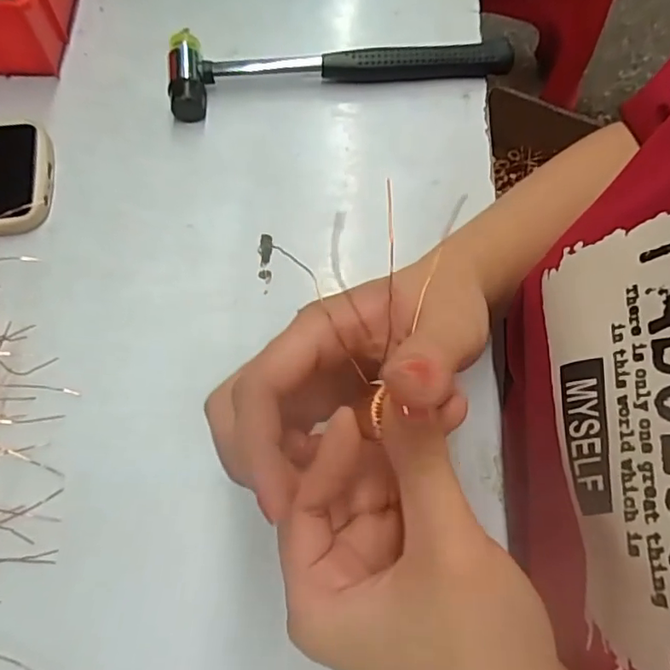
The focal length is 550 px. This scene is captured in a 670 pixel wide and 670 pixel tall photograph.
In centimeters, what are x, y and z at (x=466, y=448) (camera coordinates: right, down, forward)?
(7.4, 6.4, 30.8)

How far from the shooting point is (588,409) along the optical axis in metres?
0.208

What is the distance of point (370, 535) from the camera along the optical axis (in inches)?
8.11

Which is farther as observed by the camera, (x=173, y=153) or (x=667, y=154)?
(x=173, y=153)

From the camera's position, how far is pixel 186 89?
1.185 ft

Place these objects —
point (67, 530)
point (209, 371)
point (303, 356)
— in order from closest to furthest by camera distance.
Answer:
point (303, 356)
point (67, 530)
point (209, 371)

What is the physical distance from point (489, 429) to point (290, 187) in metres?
0.200

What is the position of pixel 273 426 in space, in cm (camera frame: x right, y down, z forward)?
(-2.0, 3.0, 18.1)

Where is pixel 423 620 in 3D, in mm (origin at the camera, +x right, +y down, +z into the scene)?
(27, 87, 167)

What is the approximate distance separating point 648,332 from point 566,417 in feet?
0.142

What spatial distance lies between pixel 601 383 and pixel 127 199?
29.9 centimetres

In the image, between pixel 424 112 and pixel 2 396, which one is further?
pixel 424 112

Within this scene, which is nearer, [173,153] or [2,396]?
[2,396]

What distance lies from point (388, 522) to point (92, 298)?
22.5cm

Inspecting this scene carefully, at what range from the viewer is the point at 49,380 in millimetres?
309

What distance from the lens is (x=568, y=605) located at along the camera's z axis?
20.8 centimetres

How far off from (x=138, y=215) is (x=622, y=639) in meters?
0.331

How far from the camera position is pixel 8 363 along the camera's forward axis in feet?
1.005

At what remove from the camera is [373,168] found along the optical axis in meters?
0.366

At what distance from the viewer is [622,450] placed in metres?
0.193

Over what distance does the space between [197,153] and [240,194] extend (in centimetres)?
4.5

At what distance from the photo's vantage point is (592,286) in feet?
0.742

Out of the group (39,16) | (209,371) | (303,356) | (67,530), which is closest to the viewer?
(303,356)
